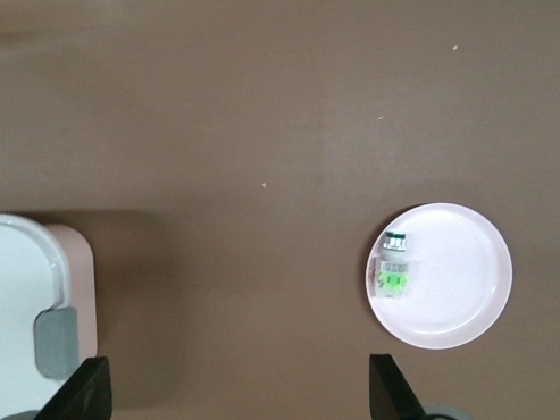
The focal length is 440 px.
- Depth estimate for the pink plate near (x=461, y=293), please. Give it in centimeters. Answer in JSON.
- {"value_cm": 57.3}
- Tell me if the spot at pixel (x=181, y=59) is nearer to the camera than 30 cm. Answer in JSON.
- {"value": false}
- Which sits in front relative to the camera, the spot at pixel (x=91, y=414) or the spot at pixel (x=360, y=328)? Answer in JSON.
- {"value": "spot at pixel (x=91, y=414)"}
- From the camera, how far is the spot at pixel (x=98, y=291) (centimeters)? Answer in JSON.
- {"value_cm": 55.2}
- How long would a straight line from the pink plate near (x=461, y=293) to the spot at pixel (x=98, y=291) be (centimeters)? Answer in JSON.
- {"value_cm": 46.6}
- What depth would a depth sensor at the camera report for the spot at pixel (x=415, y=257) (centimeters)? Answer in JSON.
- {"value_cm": 56.7}
